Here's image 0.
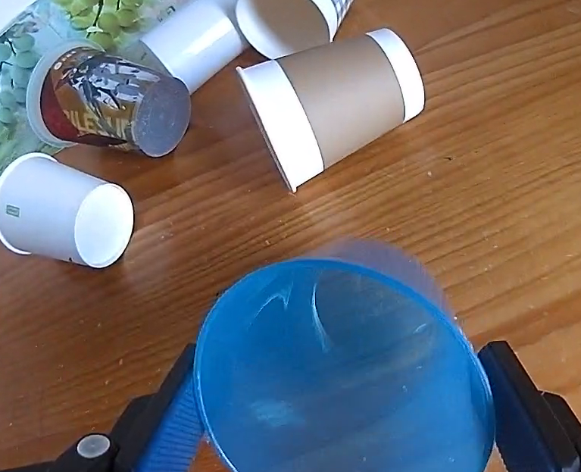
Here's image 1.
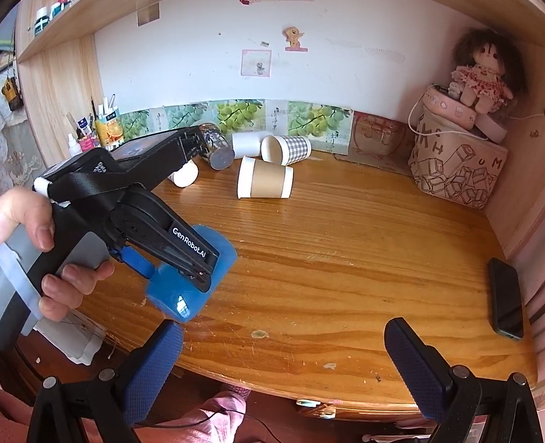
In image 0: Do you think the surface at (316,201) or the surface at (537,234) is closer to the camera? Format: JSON {"estimate": "surface at (537,234)"}
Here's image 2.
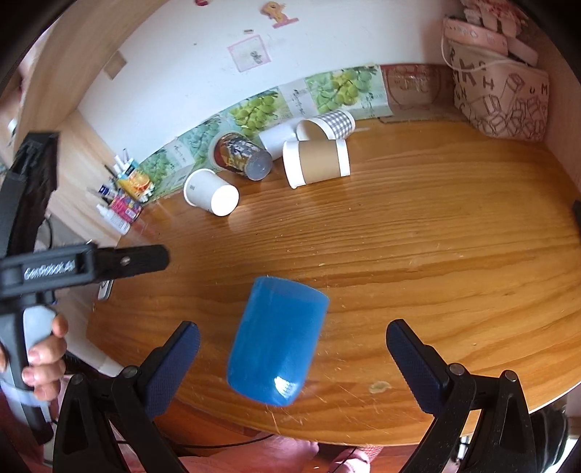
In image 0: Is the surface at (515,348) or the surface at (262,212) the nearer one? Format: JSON {"estimate": "surface at (515,348)"}
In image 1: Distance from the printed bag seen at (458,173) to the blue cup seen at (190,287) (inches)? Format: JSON {"estimate_in": 20.5}
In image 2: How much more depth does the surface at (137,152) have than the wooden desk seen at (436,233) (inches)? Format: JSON {"estimate_in": 12.3}
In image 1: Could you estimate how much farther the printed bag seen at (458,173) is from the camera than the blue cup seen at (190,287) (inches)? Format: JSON {"estimate_in": 6.6}
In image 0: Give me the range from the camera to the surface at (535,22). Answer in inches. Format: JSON {"estimate_in": 10.3}
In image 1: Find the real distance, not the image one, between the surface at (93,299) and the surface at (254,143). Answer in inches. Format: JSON {"estimate_in": 16.5}
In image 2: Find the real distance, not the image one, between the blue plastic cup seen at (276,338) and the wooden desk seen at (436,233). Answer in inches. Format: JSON {"estimate_in": 7.8}
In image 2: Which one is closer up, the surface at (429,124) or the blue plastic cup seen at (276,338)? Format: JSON {"estimate": "blue plastic cup seen at (276,338)"}
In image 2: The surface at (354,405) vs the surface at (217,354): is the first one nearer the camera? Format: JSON {"estimate": true}
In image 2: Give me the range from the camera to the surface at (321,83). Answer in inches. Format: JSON {"estimate_in": 14.1}
